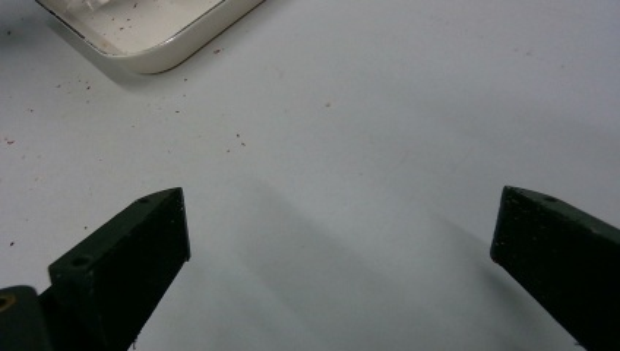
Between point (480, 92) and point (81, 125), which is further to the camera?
point (81, 125)

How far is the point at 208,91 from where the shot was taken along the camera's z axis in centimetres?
16.6

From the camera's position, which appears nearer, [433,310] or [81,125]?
[433,310]

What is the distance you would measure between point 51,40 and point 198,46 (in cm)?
12.0

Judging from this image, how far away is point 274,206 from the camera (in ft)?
0.414

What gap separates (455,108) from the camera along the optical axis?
13.7cm

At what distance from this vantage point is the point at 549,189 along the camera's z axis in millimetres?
113

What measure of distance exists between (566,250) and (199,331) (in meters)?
0.106

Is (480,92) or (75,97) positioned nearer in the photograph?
(480,92)

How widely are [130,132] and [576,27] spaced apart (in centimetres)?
22.4

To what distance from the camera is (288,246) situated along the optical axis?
11.7 cm

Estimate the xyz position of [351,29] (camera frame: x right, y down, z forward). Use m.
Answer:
(0.023, -0.080, 0.174)

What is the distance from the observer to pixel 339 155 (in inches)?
5.27

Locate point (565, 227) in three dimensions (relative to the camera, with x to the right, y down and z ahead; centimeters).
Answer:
(5.3, 1.1, 6.5)

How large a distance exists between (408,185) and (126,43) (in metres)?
0.188

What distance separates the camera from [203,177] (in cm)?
13.8

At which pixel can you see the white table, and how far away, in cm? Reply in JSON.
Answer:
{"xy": [234, 138], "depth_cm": 14.7}

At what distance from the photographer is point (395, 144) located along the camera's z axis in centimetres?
13.2
